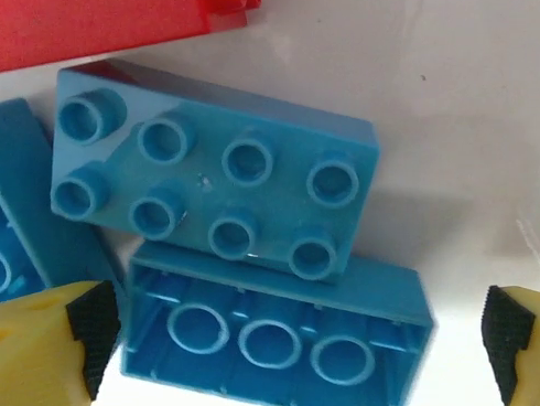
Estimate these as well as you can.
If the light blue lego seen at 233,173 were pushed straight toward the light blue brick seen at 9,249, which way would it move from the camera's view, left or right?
left
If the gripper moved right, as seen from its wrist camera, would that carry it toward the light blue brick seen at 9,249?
no
